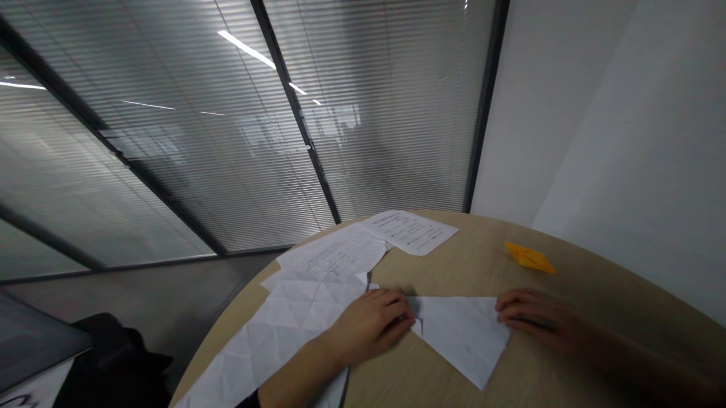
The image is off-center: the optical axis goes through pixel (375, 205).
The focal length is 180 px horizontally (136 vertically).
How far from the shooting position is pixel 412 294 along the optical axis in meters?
0.376

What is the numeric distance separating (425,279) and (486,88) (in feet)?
4.547

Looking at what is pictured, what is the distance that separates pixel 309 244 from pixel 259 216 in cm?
118.0

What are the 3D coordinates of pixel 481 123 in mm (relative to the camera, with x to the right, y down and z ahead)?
(675, -693, 1159)

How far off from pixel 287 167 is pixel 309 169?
0.460 ft

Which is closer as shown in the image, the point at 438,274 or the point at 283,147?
the point at 438,274

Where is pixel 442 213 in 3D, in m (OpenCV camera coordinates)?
(0.267, 0.044, 0.728)

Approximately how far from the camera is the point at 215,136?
1077mm

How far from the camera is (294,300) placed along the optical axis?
1.239ft

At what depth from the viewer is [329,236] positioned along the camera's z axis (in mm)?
623

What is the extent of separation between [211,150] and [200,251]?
4.220ft

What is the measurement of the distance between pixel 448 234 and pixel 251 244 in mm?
1779

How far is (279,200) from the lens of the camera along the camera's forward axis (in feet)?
4.714

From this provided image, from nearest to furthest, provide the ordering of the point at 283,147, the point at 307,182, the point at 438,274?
the point at 438,274
the point at 283,147
the point at 307,182

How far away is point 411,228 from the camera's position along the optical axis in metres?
0.623

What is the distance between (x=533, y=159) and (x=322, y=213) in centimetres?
144.0

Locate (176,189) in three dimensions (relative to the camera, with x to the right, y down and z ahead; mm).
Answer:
(-1432, -146, 1301)

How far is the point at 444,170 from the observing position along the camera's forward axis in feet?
4.732

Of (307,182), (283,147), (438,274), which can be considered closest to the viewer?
(438,274)

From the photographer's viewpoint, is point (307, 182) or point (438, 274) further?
point (307, 182)

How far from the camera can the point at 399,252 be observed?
0.504 m

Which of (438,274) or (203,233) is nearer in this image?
(438,274)

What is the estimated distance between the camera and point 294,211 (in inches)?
58.65
